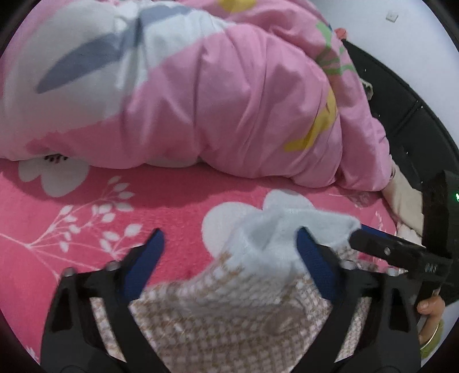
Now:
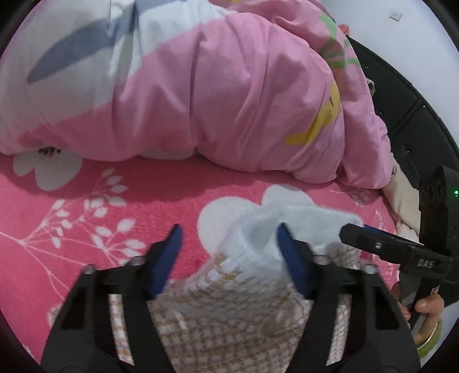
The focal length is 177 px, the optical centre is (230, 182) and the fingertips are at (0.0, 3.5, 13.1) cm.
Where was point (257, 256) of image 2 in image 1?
[258, 254]
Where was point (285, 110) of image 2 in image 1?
[283, 118]
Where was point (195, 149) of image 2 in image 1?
[198, 157]
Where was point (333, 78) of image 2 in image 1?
[329, 85]
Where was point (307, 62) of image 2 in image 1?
[303, 72]
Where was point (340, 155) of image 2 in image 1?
[338, 159]
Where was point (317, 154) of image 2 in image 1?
[315, 159]
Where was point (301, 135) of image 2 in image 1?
[299, 142]
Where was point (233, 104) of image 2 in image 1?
[233, 115]
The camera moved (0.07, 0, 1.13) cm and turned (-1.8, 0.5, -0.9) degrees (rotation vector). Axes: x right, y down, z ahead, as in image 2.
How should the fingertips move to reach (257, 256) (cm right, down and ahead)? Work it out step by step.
In image 1: (258, 254)
Lens distortion: small
Corrected for the turn = (258, 254) rotated by (1.8, -0.5, 0.9) degrees = (255, 248)
Shift in y = 248 - 256 = -8 px, too small to triangulate
Depth by eye ≈ 9.3 cm
Right of the camera ≈ 1.5 cm
Down from the camera ≈ 4.2 cm
From the fingertips = (right, down, depth) - fingertips = (1.5, 4.2, 9.3) - (0.0, 3.5, 13.1) = (1.5, 0.7, -3.8) cm
Between the fingers? maybe
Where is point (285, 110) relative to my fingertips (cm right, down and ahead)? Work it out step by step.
In image 1: (283, 118)
Lens distortion: small
Corrected for the turn = (283, 118) rotated by (1.8, -0.5, 0.9) degrees = (283, 113)
Shift in y = 113 - 110 = 3 px, too small to triangulate
Depth by eye ≈ 17.7 cm
Right of the camera ≈ 6.0 cm
Down from the camera ≈ -8.0 cm
From the fingertips = (right, down, depth) - fingertips = (6.0, -8.0, 17.7) - (0.0, 3.5, 13.1) = (6.0, -11.5, 4.6) cm
Between the fingers? no
